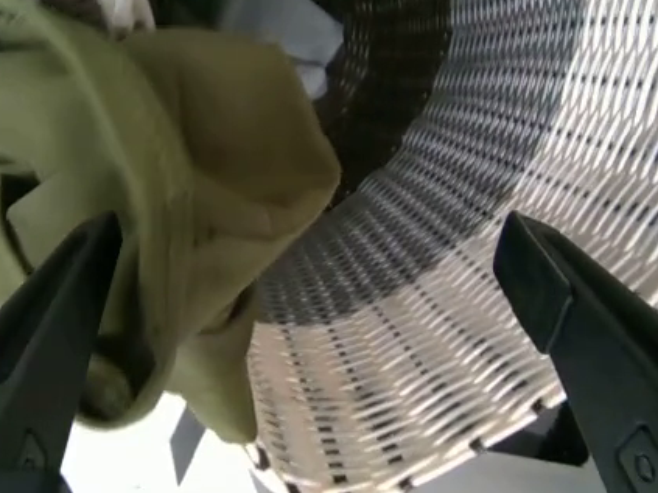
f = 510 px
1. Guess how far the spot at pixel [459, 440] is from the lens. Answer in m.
0.286 m or so.
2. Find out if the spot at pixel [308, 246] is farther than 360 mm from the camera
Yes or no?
yes
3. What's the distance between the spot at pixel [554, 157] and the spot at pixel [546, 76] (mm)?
Straight line: 61 mm.
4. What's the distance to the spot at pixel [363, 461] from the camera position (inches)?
11.5 in, roughly.
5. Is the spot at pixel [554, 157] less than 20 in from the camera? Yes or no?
yes
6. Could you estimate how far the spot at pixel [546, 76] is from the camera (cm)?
Its depth is about 37.3 cm.
